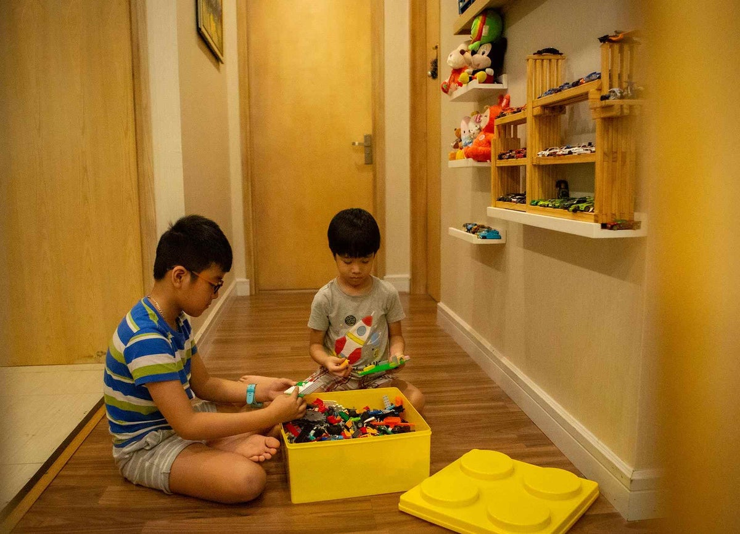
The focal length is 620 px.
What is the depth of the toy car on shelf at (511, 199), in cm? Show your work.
Edge pixels: (497, 199), (526, 198)
True size ≈ 7.9 cm
Apparent size = √((526 − 497)² + (199 − 198)²) = 29 px
Depth = focal length × true size / apparent size = 620 × 7.9 / 29 = 168.9 cm
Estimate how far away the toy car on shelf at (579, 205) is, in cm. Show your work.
Edge pixels: (567, 208), (594, 208)
True size ≈ 5.3 cm
Apparent size = 594 − 567 = 27 px
Depth = focal length × true size / apparent size = 620 × 5.3 / 27 = 121.7 cm
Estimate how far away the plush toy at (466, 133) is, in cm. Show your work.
Edge pixels: (465, 116), (467, 146)
True size ≈ 10.2 cm
Apparent size = √((467 − 465)² + (146 − 116)²) = 30 px
Depth = focal length × true size / apparent size = 620 × 10.2 / 30 = 210.8 cm
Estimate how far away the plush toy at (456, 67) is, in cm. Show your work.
Edge pixels: (462, 43), (449, 94)
True size ≈ 17.8 cm
Apparent size = √((462 − 449)² + (94 − 43)²) = 53 px
Depth = focal length × true size / apparent size = 620 × 17.8 / 53 = 208.2 cm
